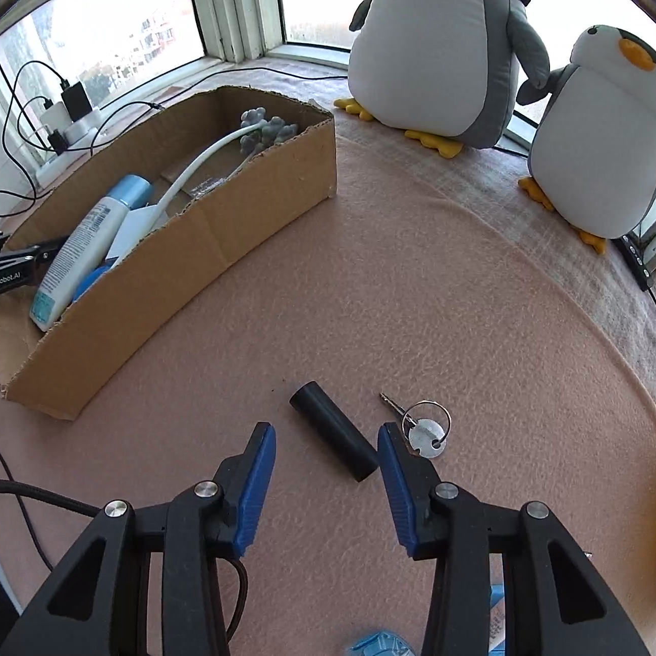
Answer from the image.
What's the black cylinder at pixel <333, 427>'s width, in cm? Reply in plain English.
Measured across, the black cylinder at pixel <333, 427> comes to 1.5 centimeters.

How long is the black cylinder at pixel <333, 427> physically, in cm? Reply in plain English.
Measured along its longest side, the black cylinder at pixel <333, 427> is about 5.2 centimeters.

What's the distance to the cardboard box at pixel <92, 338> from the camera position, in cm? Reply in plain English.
The cardboard box at pixel <92, 338> sits 13.0 centimeters from the camera.

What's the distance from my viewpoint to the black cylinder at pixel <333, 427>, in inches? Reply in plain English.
The range from the camera to the black cylinder at pixel <333, 427> is 5.6 inches.

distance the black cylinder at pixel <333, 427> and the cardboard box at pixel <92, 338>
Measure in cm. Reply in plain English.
The distance separating the black cylinder at pixel <333, 427> and the cardboard box at pixel <92, 338> is roughly 13.3 centimeters.

